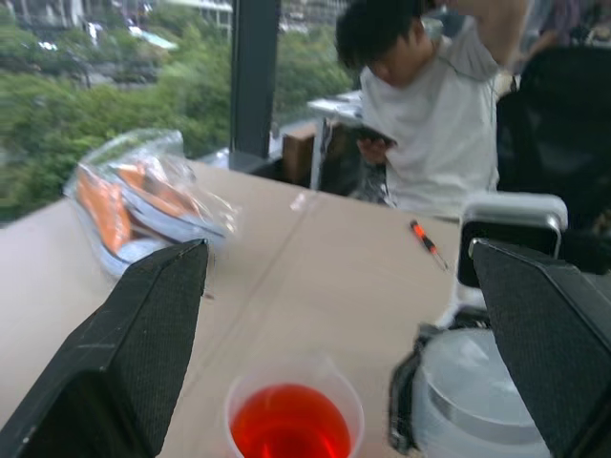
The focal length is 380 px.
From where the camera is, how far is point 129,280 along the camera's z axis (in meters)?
0.07

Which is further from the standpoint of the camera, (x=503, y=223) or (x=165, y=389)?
(x=503, y=223)

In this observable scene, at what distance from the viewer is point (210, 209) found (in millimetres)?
505

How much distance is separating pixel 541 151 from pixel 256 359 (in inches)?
42.48

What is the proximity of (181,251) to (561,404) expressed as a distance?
82 mm

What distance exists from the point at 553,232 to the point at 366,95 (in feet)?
3.12

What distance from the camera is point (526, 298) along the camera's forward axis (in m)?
0.08

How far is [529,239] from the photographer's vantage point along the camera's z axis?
6.49 inches

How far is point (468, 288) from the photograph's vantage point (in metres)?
0.18

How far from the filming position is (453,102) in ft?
3.04

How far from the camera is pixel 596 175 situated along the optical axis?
1034mm

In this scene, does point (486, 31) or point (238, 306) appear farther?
point (486, 31)

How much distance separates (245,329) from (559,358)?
0.38 meters

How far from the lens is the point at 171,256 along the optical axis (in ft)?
0.27

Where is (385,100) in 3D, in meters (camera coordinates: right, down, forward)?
(0.209, -0.350, 0.993)

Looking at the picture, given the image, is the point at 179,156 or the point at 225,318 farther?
the point at 179,156

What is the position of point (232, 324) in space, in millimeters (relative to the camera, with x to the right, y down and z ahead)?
(-83, 104, 421)

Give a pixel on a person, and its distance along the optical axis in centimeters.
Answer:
[433, 96], 93.5 centimeters
